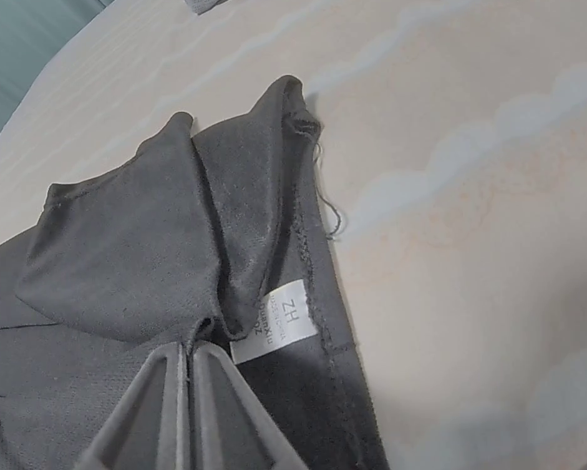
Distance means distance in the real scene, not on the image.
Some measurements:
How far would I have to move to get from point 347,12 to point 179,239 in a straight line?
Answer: 16.3 centimeters
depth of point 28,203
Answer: 26.1 centimeters
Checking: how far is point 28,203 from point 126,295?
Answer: 24.9 centimeters
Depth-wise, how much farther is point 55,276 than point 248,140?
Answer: 2.4 centimeters
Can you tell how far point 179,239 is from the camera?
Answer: 13.2 centimeters
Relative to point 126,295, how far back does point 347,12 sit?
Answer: 4.3 centimeters
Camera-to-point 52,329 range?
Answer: 15.2 centimeters
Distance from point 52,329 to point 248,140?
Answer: 15.6 centimeters
